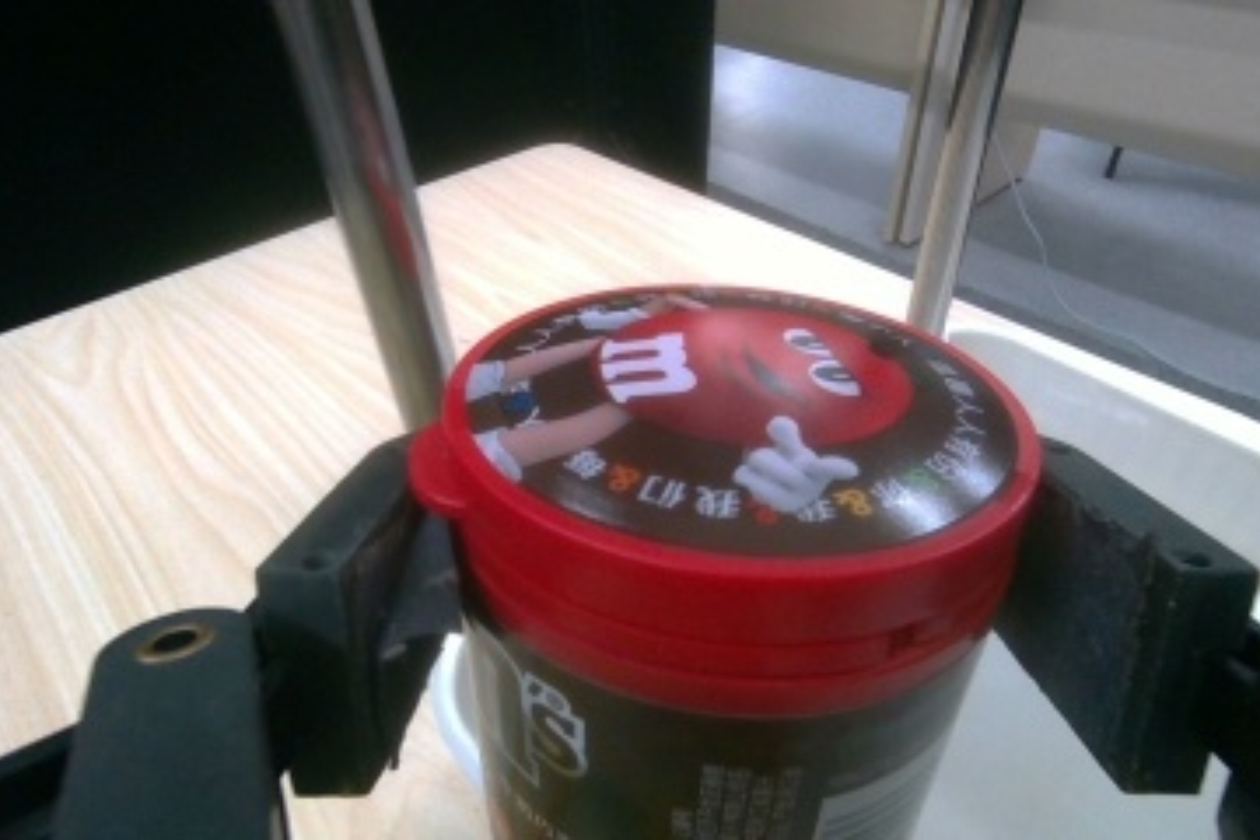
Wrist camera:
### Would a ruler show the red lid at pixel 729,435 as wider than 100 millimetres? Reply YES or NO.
NO

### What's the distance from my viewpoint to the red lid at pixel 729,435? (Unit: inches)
3

